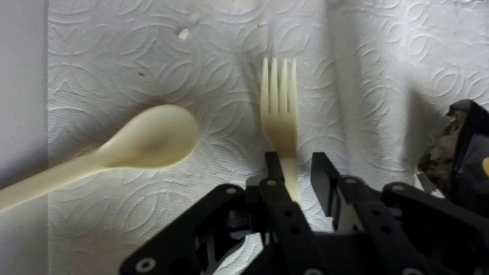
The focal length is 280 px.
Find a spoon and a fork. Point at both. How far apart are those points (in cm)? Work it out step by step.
Spoon: pixel (153, 138), depth ≈ 15.9 cm
Fork: pixel (280, 122), depth ≈ 17.6 cm
Gap in the image plane ≈ 7.5 cm
Depth gap = 17.6 − 15.9 = 1.7 cm
Straight-line distance = √(gap in the image plane² + depth gap²) = √(7.5² + 1.7²) = 7.7 cm
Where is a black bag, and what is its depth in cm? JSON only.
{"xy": [471, 172], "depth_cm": 15.6}
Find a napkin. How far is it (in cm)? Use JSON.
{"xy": [229, 72], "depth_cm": 17.9}
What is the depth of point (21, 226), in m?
0.149
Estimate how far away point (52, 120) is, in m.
0.158
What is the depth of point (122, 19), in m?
0.174
